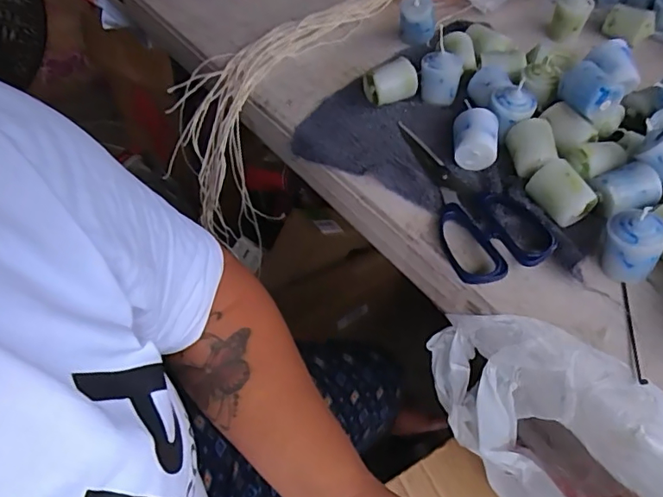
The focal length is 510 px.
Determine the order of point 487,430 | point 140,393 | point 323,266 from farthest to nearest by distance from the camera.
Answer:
point 323,266, point 487,430, point 140,393

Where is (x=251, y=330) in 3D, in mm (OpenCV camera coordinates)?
(-58, 59, 372)

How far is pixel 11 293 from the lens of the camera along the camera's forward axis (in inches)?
7.46

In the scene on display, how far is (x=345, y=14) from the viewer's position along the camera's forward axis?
1.947 feet

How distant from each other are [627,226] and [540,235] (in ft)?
0.19

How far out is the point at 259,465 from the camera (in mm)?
357

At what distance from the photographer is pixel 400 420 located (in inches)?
38.52

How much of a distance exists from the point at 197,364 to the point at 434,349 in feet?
0.65

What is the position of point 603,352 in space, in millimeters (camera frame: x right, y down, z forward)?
(179, 69, 338)

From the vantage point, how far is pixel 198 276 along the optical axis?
35.2 cm

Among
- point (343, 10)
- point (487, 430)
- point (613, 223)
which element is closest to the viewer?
point (613, 223)

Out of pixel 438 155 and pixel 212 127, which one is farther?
pixel 212 127

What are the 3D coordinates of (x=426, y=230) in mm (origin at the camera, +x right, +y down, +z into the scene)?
(76, -14, 406)

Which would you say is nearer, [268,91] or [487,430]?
[487,430]

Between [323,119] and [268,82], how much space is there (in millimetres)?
83

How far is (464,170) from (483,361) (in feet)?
0.53

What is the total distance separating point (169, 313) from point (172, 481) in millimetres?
106

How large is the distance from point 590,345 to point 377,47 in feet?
1.29

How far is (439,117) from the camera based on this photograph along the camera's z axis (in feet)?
1.61

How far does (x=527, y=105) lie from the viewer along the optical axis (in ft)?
1.44

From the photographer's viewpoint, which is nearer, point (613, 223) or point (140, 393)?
point (140, 393)

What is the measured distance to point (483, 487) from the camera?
55.1 centimetres

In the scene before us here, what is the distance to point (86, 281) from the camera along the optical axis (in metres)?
0.23
